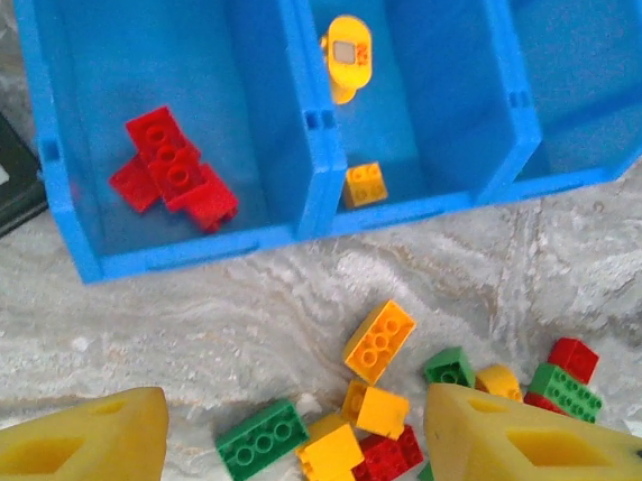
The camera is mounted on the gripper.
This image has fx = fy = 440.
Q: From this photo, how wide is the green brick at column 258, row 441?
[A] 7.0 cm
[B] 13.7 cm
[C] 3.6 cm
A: C
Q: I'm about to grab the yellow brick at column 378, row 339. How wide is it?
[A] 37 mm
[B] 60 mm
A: A
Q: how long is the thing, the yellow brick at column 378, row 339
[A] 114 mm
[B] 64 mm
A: B
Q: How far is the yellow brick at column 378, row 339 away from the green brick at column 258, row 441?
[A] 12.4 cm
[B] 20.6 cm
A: A
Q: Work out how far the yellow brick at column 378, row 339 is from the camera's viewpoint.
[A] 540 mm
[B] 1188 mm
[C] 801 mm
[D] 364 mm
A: D
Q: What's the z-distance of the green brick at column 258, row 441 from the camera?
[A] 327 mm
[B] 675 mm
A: A
